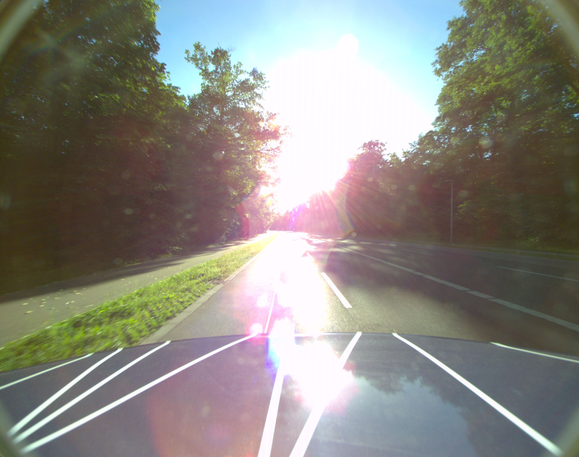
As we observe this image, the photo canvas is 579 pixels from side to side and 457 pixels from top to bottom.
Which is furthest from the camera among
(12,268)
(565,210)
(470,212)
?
(470,212)

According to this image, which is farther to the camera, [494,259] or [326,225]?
[326,225]

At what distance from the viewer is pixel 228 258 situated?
451 inches

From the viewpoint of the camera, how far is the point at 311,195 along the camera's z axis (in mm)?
74722

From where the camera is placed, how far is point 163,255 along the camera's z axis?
12376 millimetres

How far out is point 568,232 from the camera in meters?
11.9

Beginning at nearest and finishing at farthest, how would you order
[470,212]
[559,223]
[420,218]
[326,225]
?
[559,223] < [470,212] < [420,218] < [326,225]

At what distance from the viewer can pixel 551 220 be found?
42.1 ft

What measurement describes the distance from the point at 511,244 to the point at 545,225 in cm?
200

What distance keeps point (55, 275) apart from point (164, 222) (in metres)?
4.84

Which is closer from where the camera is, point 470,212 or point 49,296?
point 49,296

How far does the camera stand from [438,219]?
29.4 metres

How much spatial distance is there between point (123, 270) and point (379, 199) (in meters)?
44.0

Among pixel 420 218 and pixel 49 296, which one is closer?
pixel 49 296

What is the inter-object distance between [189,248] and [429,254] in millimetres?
17039

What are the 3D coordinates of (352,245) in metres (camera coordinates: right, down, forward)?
(5.39, 1.28, 17.65)

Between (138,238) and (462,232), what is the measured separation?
26.6 meters

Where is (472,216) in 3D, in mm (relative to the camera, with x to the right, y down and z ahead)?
(17025, -1369, 19039)

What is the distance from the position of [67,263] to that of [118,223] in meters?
2.95

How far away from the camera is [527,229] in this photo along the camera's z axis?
13.8 metres

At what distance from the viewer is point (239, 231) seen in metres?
35.2

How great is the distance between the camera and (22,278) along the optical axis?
6651mm

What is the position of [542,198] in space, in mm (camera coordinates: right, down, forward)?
(15698, -2047, 12693)
